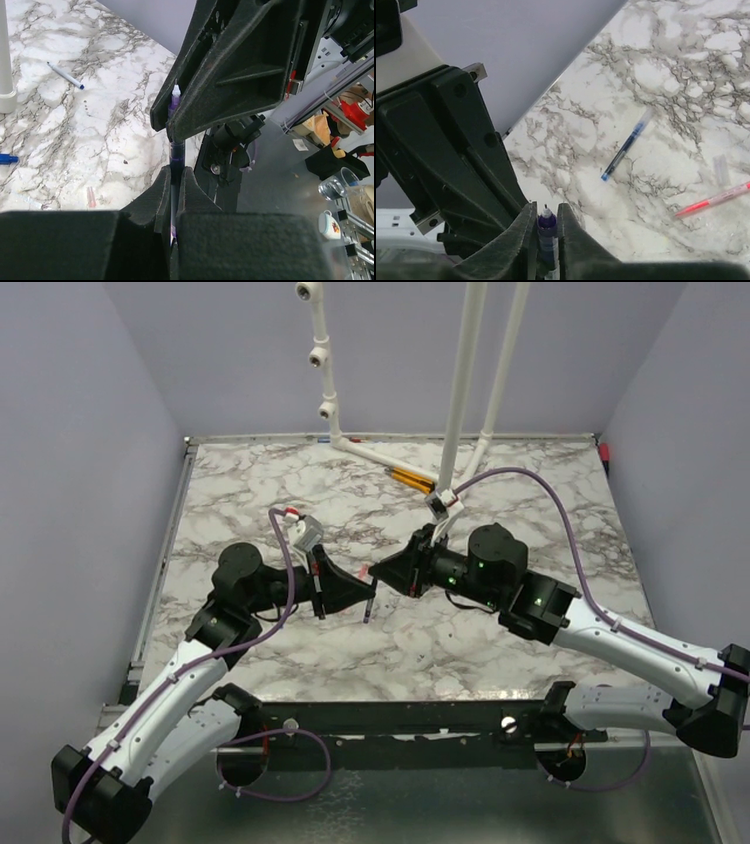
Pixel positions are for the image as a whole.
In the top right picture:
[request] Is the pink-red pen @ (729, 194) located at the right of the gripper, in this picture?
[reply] Yep.
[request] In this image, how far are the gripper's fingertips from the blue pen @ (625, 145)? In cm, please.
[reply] 36.9 cm from the fingertips.
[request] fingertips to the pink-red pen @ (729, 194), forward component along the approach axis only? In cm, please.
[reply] 13.8 cm from the fingertips.
